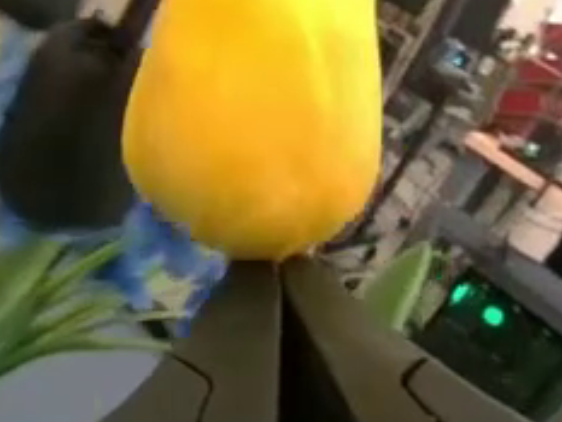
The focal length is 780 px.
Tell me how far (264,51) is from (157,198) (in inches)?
0.98

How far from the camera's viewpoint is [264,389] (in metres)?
0.069

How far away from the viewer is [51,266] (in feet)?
0.834

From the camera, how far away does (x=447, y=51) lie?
331.3cm

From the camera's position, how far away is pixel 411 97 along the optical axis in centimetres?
342.7

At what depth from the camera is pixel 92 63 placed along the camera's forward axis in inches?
6.02

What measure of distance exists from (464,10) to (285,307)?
11.049 ft

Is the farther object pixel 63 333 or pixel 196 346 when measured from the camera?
pixel 63 333

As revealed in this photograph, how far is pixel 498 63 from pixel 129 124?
347.9 cm

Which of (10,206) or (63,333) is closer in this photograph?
(10,206)

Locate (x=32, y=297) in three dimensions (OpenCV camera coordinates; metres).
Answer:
(-0.084, 0.029, 0.257)

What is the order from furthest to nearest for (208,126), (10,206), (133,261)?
(133,261) → (10,206) → (208,126)

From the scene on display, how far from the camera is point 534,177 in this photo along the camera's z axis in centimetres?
285.7

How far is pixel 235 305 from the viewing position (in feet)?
0.284

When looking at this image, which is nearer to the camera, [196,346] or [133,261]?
[196,346]

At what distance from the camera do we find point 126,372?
0.638 meters

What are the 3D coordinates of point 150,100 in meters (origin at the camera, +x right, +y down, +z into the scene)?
(-0.018, -0.015, 0.103)

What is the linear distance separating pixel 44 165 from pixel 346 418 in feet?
0.349

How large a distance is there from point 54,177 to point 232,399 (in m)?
0.104

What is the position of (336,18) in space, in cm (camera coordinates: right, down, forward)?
(0.7, -2.5, 10.1)

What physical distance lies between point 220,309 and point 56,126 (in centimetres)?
8.5

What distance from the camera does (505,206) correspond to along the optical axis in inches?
124.27

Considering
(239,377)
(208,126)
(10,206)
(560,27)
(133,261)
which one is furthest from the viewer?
(560,27)
